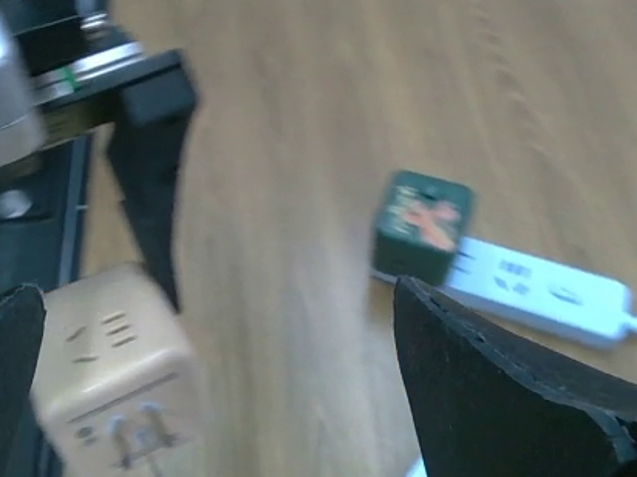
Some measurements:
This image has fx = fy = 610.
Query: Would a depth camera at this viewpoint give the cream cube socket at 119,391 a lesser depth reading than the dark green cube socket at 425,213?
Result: yes
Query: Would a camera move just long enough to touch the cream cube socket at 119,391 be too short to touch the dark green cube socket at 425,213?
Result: yes
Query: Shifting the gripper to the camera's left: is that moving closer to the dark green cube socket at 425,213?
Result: no
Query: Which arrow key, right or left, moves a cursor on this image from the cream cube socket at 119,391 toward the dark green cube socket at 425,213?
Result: right
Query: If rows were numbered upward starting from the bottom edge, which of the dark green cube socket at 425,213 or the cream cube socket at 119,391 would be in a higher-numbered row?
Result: the dark green cube socket
